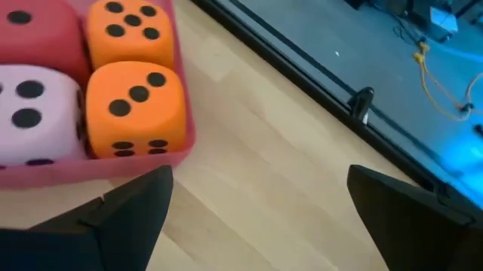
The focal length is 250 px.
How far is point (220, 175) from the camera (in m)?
0.292
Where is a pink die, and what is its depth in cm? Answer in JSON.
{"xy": [41, 126], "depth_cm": 17.8}
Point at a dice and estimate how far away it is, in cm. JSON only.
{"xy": [134, 98], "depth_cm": 20.7}
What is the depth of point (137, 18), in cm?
24.9
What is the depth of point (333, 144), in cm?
36.5
